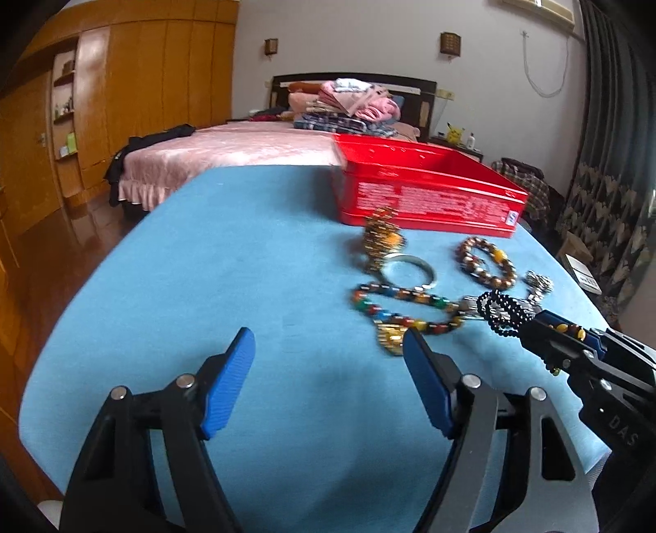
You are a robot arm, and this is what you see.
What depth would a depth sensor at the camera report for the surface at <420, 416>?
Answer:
4.2 inches
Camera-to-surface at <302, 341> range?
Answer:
5.6 inches
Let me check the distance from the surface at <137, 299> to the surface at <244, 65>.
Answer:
151.9 inches
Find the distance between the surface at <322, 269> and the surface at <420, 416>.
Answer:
5.2 inches
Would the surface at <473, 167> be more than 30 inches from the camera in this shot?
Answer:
no
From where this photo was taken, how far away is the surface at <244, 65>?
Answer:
99.3 inches
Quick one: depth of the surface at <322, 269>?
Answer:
7.9 inches
